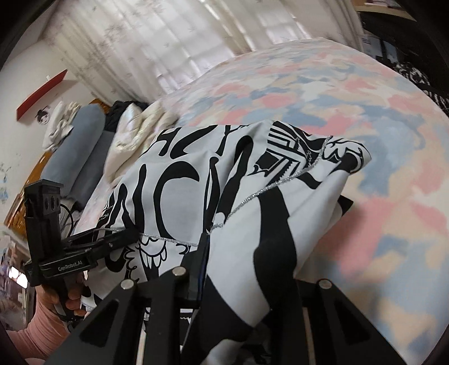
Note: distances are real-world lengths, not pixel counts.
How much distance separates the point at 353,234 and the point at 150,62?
1.65 m

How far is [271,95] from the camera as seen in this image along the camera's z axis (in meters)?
0.40

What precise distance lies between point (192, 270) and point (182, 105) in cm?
80.2

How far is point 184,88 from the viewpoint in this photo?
1033mm

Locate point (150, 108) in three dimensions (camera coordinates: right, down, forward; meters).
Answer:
(-0.288, -0.318, 0.567)

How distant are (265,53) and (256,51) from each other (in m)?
0.20

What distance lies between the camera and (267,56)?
0.66 m

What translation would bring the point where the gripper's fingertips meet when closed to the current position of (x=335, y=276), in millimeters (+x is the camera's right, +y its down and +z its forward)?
(112, 49, 1)

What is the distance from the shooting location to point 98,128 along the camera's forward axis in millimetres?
861

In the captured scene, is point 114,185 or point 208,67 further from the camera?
point 208,67

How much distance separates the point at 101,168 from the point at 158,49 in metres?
1.02

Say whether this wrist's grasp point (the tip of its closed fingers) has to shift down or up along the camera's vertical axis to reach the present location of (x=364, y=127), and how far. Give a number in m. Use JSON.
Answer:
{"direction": "up", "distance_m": 0.144}

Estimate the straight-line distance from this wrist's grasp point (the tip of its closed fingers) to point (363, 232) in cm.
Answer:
15.1

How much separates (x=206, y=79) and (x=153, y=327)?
3.666 ft

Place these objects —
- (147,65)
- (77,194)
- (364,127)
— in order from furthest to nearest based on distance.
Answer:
(147,65) > (77,194) > (364,127)

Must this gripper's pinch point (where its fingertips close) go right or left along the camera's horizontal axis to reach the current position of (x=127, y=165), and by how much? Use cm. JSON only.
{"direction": "left", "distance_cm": 34.8}

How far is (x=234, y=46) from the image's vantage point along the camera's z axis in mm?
936

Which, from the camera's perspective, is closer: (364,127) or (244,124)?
(364,127)

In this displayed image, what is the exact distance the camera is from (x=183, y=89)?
1027 millimetres

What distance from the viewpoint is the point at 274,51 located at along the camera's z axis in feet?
2.24

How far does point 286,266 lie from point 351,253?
133 millimetres

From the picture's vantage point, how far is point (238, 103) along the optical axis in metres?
0.46

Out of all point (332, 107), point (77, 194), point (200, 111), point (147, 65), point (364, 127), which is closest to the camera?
point (364, 127)

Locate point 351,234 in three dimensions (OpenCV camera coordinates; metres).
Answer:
(0.139, 0.047, 0.145)

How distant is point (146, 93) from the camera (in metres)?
1.26

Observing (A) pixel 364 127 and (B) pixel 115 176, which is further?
(B) pixel 115 176

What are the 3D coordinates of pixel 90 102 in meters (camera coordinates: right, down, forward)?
(-1.400, -0.924, 1.215)
